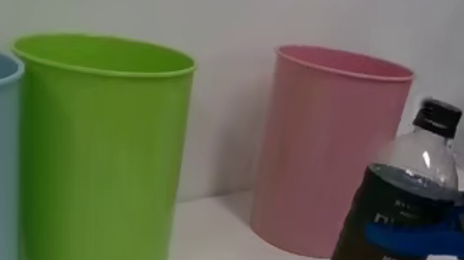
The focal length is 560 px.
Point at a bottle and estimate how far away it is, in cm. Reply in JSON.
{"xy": [420, 176], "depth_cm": 40.1}
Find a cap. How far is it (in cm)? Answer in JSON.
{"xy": [434, 116], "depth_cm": 40.5}
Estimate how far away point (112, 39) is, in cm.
52.4
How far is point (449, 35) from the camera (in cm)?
85.3
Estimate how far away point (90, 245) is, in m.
0.458
